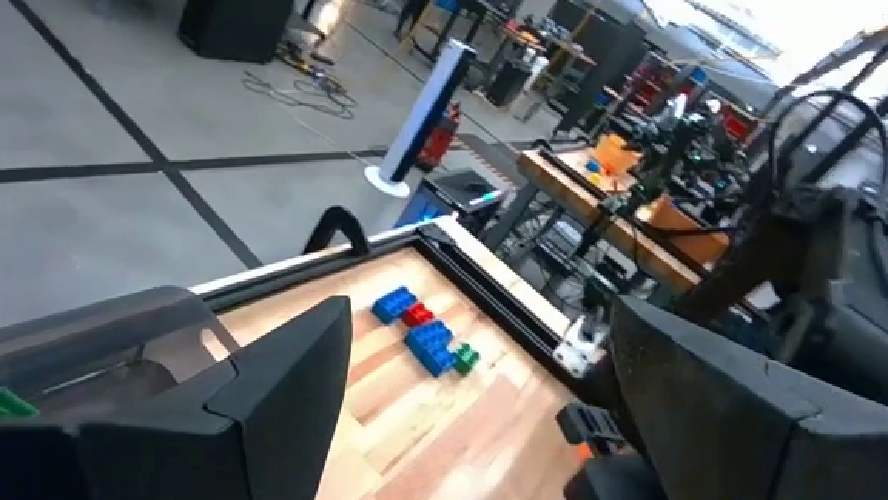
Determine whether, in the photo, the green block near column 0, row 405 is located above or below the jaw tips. Below
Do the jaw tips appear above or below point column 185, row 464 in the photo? Above
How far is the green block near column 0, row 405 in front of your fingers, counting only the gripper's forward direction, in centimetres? Roughly 17.5 centimetres
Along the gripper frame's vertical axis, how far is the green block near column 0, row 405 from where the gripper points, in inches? Down by 6.5 inches
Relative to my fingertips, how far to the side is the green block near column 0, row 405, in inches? Left by 12.1 inches
